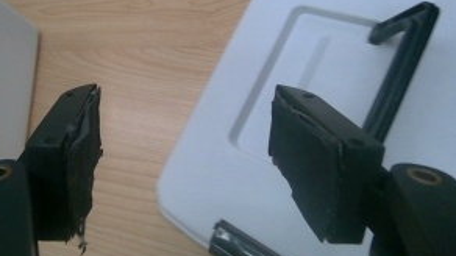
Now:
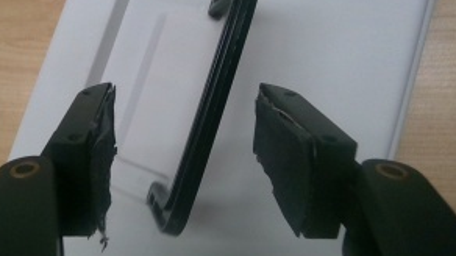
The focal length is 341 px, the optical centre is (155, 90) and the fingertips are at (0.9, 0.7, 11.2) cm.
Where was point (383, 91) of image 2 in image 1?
out of view
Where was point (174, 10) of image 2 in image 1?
[336, 35]
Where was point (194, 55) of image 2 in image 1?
[354, 71]
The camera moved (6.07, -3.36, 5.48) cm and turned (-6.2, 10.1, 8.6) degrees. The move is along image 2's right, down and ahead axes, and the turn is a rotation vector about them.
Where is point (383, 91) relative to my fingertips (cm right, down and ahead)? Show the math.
Same point in image 1: out of view, so can't triangulate
Depth: about 14.1 cm
Right of the camera = (x - centre x) * depth / focal length = (383 - 155) * 14.1 / 341 = 9.4 cm
Down from the camera = (y - centre y) * depth / focal length = (91 - 90) * 14.1 / 341 = 0.0 cm
Offset = (right, down, depth) - fingertips = (9.4, 0.0, 14.1) - (0.9, 0.7, 11.2) = (8.5, -0.7, 2.9) cm
Between the fingers? no
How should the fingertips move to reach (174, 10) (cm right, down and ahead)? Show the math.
Same point in image 1: (336, 35)
Lens distortion: small
Without the rotation = (336, 35) rotated by (6.2, -10.1, -8.6) degrees = (256, -19)
Disparity in x = 256 - 174 = 82 px
Pixels from centre = 256 - 155 = 101 px
Depth = (focal length * move right - pixels from centre * move ahead) / disparity = (341 * 6.07 - 101 * 5.48) / 82 = (2069.87 - 553.48) / 82 = 1516.39 / 82 = 18.5 cm
Right of the camera = (x - centre x) * depth / focal length = (174 - 155) * 18.5 / 341 = 1.0 cm
Down from the camera = (y - centre y) * depth / focal length = (10 - 90) * 18.5 / 341 = -4.3 cm
Offset = (right, down, depth) - fingertips = (1.0, -4.3, 18.5) - (0.9, 0.7, 11.2) = (0.1, -5.0, 7.3) cm
Between the fingers? no
